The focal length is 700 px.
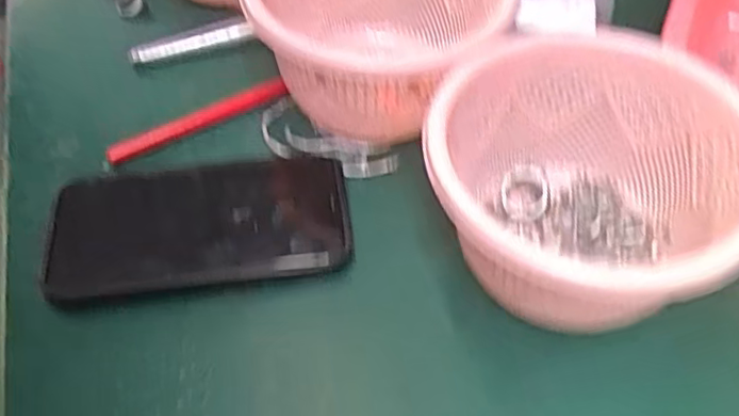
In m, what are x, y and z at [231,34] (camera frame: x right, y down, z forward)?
(-0.093, -0.116, 0.469)

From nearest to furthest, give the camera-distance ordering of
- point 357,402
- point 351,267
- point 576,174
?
point 357,402 → point 351,267 → point 576,174

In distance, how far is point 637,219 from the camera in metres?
0.372

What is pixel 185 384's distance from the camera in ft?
1.069

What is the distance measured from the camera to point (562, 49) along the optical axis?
0.354m

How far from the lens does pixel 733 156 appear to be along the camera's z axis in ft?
1.064

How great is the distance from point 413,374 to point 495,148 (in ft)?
0.432

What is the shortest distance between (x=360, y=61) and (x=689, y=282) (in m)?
0.175

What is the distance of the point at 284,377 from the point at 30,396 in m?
0.118

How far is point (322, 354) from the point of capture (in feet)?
1.110

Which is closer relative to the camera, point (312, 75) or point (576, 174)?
point (312, 75)

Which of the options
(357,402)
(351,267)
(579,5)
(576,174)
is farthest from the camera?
(579,5)

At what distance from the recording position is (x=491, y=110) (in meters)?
0.370

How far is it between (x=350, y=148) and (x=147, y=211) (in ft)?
0.404

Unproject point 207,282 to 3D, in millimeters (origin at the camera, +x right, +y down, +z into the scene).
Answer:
(-83, 38, 358)

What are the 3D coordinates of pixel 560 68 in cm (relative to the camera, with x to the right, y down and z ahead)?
(9.9, -7.2, 36.4)

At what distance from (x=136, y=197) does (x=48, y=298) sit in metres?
0.072

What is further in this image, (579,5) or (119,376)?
(579,5)

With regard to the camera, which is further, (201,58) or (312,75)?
(201,58)

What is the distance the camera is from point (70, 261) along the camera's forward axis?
0.361 meters

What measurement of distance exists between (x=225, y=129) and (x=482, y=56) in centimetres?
17.0

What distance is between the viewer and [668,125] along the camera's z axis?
35.7 cm

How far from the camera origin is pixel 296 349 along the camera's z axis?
0.339 m
